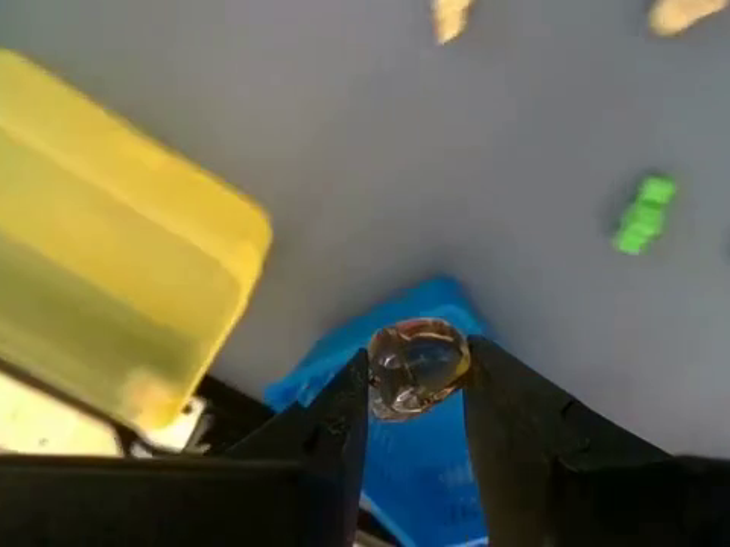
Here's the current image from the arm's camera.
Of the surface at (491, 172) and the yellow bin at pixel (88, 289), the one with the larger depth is the yellow bin at pixel (88, 289).
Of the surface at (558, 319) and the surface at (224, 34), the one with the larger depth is the surface at (558, 319).
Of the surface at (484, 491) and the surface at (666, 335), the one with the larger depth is the surface at (666, 335).
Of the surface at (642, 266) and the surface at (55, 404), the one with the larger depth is the surface at (55, 404).
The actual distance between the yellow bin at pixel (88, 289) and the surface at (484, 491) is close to 29.2 cm.
